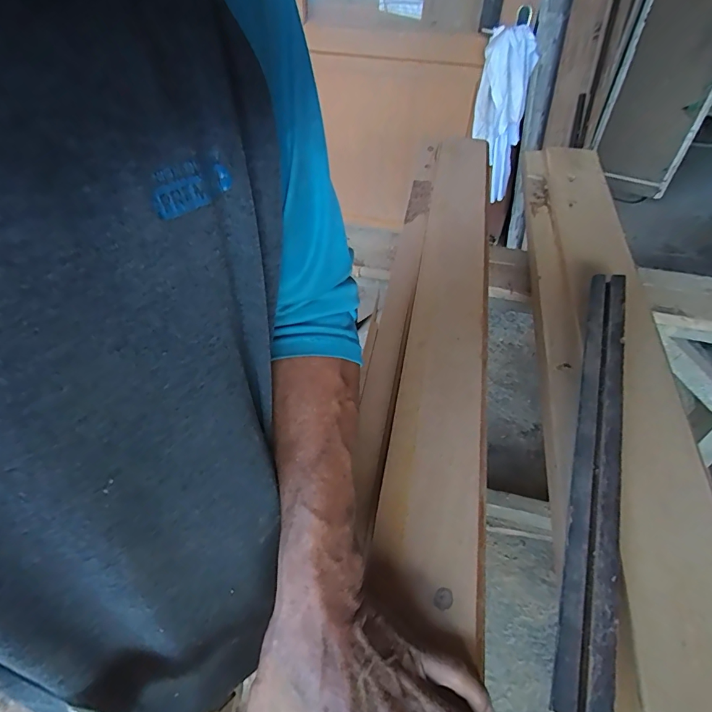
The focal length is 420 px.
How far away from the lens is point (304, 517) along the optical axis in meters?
0.273

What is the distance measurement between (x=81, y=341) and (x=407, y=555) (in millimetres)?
280

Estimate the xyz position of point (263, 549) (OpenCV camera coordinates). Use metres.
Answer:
(-0.070, 0.147, 0.314)

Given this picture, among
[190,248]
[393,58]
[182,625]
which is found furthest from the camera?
[393,58]

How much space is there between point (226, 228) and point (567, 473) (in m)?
0.364

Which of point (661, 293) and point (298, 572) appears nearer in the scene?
point (298, 572)

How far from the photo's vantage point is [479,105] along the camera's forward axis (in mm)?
1519

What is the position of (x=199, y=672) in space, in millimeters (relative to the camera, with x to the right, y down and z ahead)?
(-135, 273, 353)

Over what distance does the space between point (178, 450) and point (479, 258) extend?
49.8 cm

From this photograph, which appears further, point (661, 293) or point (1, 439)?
point (661, 293)

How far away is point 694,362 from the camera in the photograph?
0.662 m

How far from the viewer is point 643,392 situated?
43.5 cm

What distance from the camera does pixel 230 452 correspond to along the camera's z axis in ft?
0.789

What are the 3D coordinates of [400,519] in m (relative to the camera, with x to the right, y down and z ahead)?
(0.038, 0.139, 0.349)

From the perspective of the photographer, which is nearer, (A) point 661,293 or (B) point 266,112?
(B) point 266,112

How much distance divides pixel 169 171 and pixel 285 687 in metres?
0.284

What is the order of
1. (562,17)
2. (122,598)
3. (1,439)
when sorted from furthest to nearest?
(562,17)
(122,598)
(1,439)

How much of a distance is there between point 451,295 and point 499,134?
1.288 m

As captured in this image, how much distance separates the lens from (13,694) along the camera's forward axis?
1.045 feet

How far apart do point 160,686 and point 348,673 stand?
199 millimetres

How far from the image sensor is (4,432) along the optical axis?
14.5 cm

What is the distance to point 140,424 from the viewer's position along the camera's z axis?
18.5 cm

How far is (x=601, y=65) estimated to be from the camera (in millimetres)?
1729
